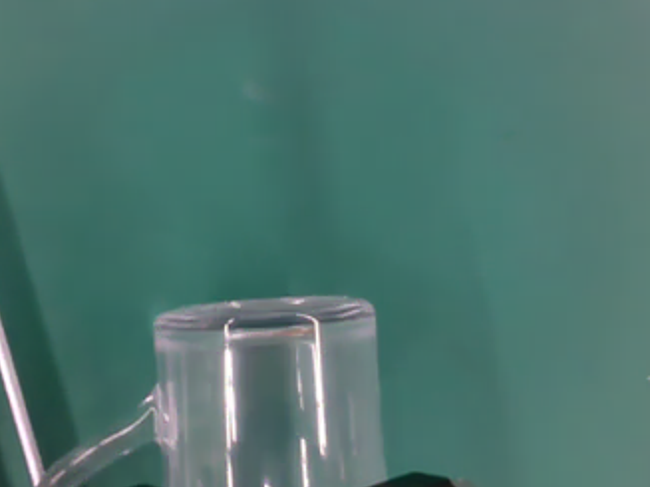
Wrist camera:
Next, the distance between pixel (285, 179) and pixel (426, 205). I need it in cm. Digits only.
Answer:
5.5
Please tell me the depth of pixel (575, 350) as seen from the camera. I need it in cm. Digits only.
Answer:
35.9
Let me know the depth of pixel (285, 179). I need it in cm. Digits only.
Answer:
33.4
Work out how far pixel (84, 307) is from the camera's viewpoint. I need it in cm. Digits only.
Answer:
32.0
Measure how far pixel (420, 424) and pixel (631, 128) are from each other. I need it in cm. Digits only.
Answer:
14.3
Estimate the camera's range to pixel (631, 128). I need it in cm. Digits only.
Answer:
36.1
